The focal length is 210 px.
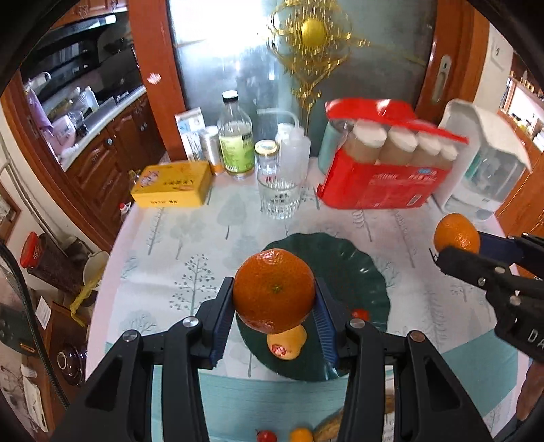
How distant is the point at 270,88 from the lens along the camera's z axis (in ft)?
1.347

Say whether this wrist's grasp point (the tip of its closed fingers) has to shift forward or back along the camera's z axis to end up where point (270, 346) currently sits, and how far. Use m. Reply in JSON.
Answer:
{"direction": "forward", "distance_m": 0.115}

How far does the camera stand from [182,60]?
328mm

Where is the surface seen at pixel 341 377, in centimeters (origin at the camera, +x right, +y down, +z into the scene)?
(10.6, 22.0, 24.4)

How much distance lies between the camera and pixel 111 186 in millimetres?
1062

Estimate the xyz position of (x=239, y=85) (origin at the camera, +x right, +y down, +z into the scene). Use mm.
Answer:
(-73, -341, 401)

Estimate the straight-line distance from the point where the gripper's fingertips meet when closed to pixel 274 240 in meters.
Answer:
0.253

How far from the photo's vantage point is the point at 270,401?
22.8cm

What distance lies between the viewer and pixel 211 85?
1.299 ft

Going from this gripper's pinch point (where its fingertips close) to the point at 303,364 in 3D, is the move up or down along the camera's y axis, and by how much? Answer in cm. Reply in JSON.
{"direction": "down", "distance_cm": 15.6}

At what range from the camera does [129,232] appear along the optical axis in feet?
1.316

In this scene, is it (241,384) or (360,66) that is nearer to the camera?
(241,384)

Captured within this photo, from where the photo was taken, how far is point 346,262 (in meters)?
0.340

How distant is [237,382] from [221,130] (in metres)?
0.455

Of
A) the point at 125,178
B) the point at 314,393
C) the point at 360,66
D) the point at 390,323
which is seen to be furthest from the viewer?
the point at 125,178

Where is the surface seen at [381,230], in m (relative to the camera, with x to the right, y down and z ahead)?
(0.231, 0.000, 0.393)

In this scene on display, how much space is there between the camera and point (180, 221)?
412 millimetres

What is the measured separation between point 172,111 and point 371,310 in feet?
1.961

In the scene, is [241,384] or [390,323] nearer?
[241,384]

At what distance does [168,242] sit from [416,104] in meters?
0.700

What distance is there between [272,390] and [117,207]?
4.676 ft

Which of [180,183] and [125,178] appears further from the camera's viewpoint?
[125,178]

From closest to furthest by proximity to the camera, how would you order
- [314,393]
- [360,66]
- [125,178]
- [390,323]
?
[314,393] → [390,323] → [360,66] → [125,178]

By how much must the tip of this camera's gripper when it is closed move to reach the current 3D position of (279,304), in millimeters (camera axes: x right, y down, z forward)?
(4, 0, -37)

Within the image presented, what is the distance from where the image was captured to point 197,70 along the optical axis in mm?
358

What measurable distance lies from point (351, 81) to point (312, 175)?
26.1cm

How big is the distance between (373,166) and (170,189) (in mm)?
391
